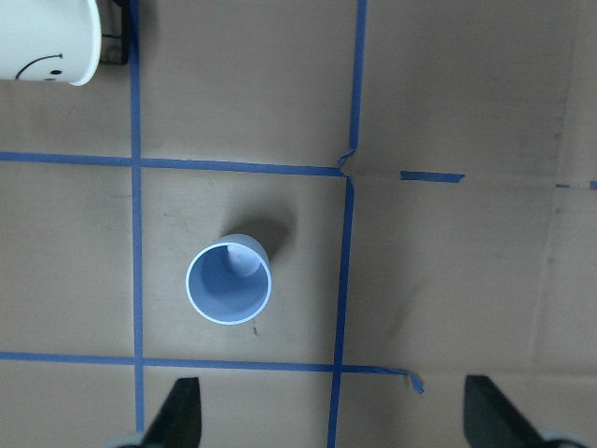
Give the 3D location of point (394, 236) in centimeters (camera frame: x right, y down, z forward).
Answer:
(10.6, 1.5, 50.2)

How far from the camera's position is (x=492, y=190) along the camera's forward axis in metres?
0.495

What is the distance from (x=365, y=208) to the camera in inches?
19.49

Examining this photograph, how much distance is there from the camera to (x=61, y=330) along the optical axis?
0.510m

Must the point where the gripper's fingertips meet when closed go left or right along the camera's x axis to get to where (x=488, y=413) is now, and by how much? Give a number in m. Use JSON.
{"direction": "right", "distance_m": 0.043}

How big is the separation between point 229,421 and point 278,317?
14.9 centimetres

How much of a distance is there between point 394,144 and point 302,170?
0.106 metres

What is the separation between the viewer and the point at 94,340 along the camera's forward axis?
1.683 feet

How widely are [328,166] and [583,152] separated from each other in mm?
291

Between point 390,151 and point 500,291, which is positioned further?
point 500,291

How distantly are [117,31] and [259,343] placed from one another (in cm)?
37.9

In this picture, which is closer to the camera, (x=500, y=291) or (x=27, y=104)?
(x=27, y=104)

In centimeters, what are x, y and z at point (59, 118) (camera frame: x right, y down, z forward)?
(-26.4, -11.4, 46.7)

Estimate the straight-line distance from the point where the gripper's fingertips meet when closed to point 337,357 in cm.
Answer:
38.2

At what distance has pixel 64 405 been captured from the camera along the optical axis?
20.76 inches

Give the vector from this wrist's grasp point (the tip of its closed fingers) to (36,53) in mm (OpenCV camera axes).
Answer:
(-219, -191, 174)

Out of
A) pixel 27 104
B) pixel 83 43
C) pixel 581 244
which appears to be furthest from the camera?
pixel 581 244

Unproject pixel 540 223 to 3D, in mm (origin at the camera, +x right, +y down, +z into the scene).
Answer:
(278, 0, 504)

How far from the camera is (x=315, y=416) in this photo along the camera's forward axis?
0.540 meters

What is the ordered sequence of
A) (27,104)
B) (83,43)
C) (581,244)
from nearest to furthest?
(83,43)
(27,104)
(581,244)

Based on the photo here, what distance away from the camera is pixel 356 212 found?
495mm

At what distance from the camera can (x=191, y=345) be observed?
0.519 m

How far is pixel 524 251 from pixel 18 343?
2.002 feet

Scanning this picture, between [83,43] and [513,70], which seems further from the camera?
[513,70]

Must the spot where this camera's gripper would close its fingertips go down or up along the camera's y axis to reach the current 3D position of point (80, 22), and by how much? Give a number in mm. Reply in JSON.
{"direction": "up", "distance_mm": 220}

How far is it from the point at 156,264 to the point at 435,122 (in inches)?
13.99

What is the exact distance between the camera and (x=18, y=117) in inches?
18.31
